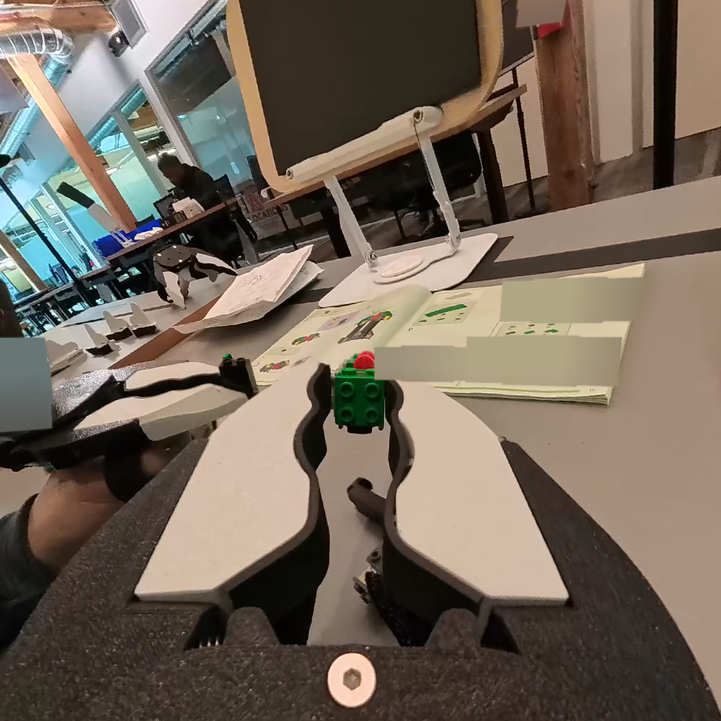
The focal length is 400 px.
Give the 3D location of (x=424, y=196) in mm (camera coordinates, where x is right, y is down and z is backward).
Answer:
(280, -708, -1894)

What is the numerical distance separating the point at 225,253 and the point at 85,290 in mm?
1933

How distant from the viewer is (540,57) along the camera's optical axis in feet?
6.826

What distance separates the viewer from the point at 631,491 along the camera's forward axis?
0.593 ft

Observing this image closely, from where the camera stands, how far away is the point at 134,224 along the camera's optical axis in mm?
5005

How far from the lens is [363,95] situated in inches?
18.42

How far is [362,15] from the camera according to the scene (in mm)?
447

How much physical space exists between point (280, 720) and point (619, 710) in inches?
1.63

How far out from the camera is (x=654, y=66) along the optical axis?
119.8 cm

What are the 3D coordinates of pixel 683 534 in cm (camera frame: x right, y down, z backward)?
(12.9, 7.1, -15.6)

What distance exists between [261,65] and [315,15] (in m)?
0.098

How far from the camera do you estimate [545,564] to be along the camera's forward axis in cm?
6.4

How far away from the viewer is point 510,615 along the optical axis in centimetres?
5.7

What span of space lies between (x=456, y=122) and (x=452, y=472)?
1.421 feet

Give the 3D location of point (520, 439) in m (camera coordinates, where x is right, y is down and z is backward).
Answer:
(0.093, 0.048, -0.233)

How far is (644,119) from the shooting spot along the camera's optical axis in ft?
10.083
